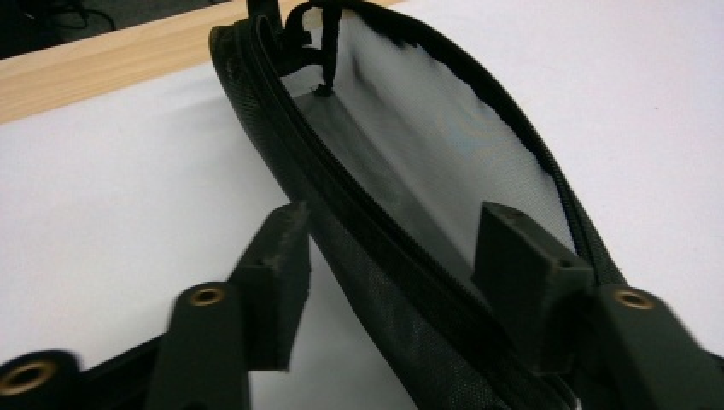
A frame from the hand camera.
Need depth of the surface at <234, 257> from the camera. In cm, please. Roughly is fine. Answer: 18 cm from the camera.
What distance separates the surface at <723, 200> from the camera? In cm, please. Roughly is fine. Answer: I'd say 20 cm.
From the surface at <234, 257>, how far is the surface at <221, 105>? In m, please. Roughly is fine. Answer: About 0.10 m.
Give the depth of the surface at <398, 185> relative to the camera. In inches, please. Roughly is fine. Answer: I'd estimate 8 in.
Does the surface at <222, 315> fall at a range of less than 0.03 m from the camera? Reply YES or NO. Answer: NO
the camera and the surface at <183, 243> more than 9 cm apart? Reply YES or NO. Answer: YES
